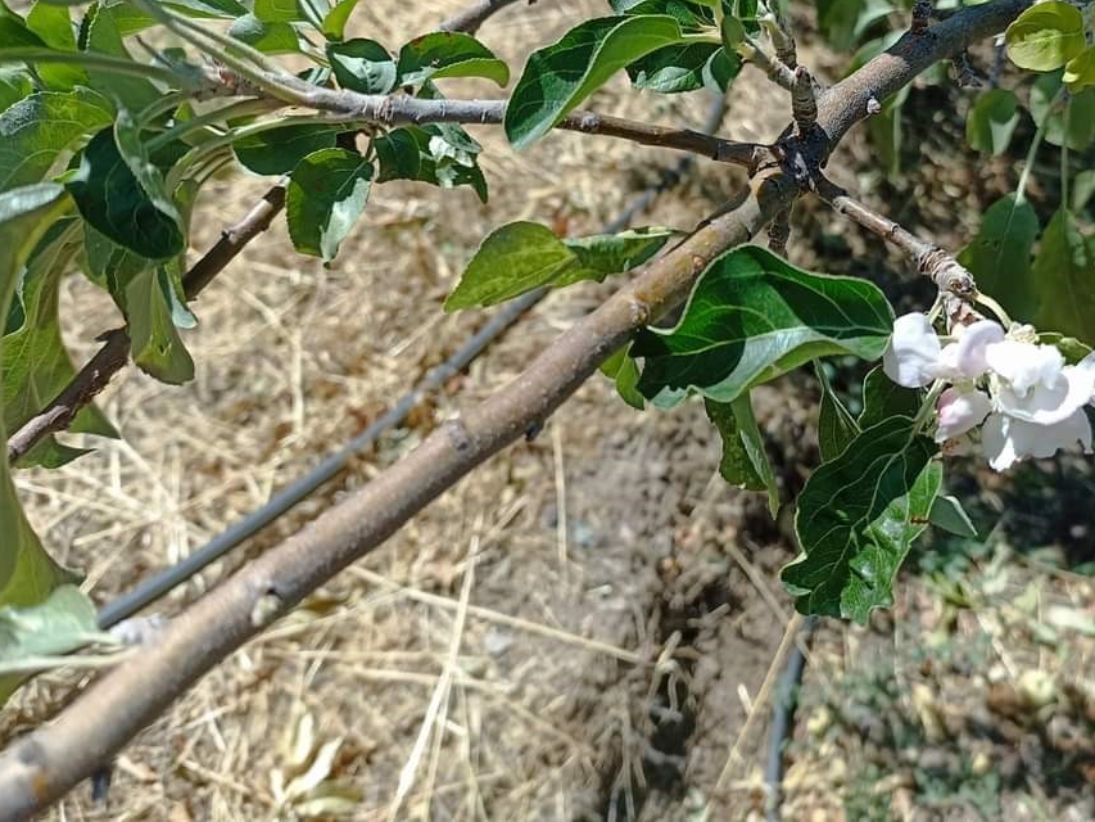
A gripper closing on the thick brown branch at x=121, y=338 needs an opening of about 0.3 inches.
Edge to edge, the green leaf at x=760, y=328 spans 1.5 inches.
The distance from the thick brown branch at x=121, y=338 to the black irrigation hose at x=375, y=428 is 29.0 inches.
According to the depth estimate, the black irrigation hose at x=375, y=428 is 51.9 inches from the camera.
